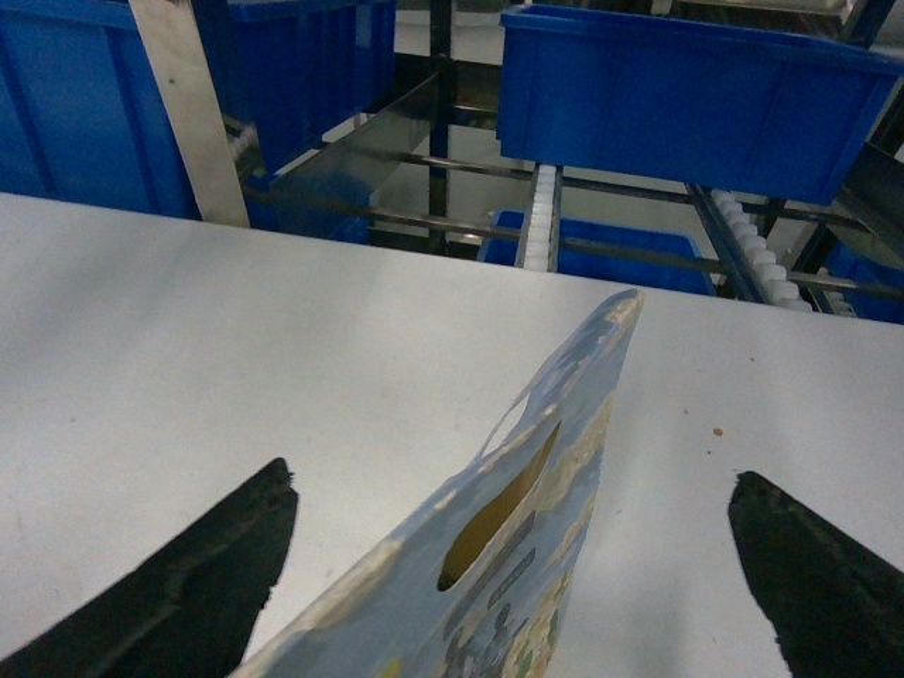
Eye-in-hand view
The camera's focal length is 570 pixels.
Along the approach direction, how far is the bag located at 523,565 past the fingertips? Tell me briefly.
That'd be 0.9 inches.
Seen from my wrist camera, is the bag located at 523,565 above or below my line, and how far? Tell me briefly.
Around 1.9 inches down, I think.
